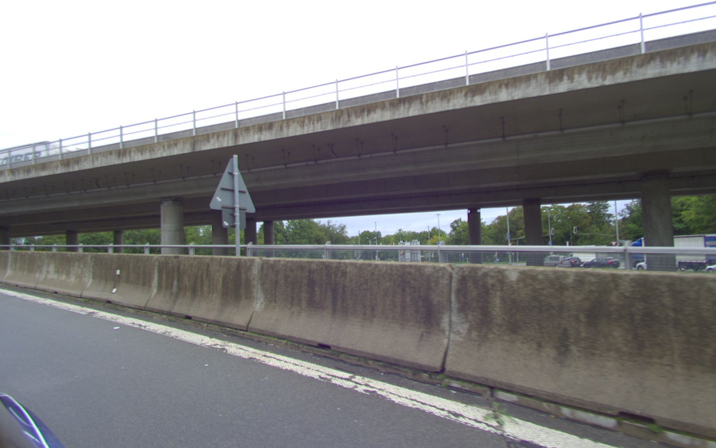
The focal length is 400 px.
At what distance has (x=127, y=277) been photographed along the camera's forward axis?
8139 mm

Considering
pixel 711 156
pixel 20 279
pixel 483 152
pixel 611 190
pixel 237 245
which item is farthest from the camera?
pixel 611 190

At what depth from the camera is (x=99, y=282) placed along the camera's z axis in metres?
8.78

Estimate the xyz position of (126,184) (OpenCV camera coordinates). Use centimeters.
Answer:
(-1335, -222, 2290)

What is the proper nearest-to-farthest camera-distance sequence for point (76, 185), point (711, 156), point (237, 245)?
point (237, 245), point (711, 156), point (76, 185)

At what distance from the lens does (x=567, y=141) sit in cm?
1450

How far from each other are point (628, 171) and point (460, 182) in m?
8.12

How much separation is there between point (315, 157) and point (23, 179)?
16561 mm

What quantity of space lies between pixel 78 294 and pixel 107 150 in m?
12.8

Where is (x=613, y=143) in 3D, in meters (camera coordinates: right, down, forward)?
(8.88, -2.72, 14.03)

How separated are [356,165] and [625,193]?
65.6 feet

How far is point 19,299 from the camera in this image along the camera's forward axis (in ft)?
33.7

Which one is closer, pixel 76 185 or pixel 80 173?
pixel 80 173

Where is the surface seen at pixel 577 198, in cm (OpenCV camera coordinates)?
(1527, -174, 2802)

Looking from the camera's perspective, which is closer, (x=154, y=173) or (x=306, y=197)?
(x=154, y=173)

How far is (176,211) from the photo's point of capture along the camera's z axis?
22.9 metres

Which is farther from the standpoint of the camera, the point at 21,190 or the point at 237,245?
the point at 21,190

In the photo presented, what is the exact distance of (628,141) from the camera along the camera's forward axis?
13858 mm

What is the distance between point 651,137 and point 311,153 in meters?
12.5

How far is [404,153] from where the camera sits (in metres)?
15.4

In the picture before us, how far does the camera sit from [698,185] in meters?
25.2

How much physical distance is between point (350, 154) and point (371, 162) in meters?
1.00

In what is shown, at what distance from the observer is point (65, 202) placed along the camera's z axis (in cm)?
2566
